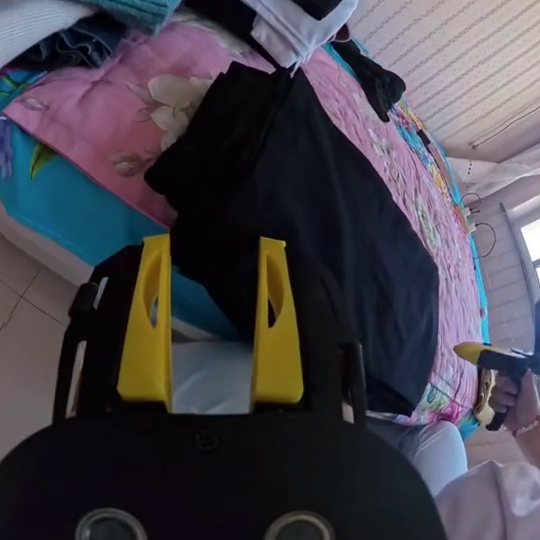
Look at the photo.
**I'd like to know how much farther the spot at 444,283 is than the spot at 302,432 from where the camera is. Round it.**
0.65 m

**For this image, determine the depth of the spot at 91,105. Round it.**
0.17 m

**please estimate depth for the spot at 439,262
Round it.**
0.74 m

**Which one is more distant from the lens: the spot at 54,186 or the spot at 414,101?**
the spot at 414,101

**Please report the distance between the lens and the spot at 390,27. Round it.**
1.33 m

